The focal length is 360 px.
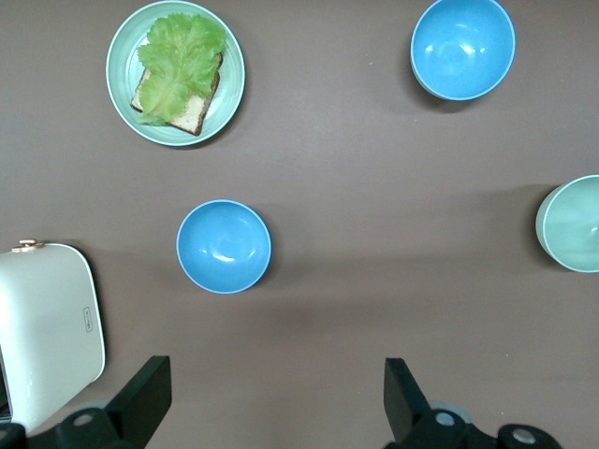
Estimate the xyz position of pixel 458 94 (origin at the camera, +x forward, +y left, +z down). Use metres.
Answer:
(0.503, -0.217, -0.187)

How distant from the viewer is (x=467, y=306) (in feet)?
1.84

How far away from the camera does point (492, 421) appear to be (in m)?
0.58

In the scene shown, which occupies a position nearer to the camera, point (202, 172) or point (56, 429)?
point (56, 429)

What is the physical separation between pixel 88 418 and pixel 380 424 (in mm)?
586

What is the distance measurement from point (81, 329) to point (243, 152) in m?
0.36

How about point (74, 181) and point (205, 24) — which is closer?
point (205, 24)

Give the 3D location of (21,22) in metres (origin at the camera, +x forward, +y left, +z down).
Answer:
(0.536, 0.416, -0.305)

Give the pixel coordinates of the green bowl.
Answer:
[573, 225]

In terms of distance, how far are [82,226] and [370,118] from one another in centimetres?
47.7

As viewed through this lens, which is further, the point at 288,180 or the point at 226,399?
the point at 226,399

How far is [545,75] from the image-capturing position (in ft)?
1.68

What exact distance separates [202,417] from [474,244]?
522mm

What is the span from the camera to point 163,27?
1.686 ft

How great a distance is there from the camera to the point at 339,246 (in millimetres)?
557

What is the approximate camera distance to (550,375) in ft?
1.86

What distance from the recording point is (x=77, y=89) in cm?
54.4

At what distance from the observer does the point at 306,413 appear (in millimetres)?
593
